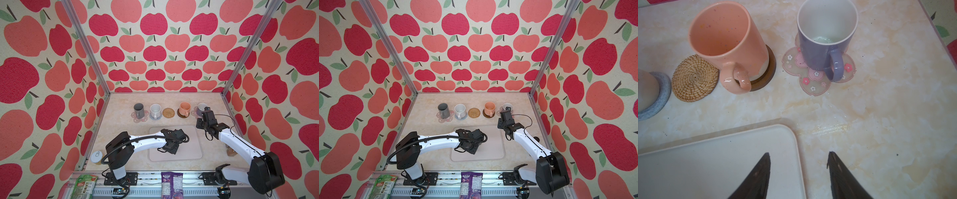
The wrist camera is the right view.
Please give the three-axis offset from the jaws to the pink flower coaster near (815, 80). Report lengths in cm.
3.5 to the right, 1.1 up and 15.9 forward
